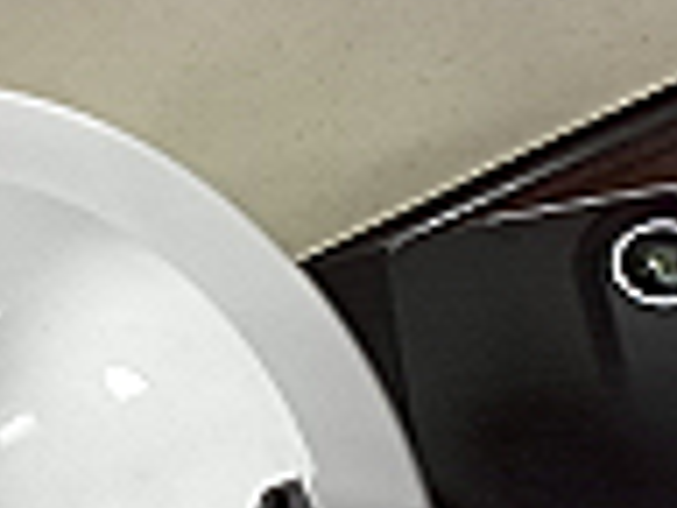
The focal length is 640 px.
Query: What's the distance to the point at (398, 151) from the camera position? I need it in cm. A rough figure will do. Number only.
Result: 88
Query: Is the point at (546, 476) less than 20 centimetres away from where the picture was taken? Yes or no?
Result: No
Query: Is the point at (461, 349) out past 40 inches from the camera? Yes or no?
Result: No
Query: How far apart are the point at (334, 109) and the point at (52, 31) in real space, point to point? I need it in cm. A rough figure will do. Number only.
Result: 64
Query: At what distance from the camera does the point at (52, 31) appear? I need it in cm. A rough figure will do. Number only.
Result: 117
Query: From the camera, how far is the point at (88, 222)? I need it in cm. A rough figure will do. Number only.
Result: 15
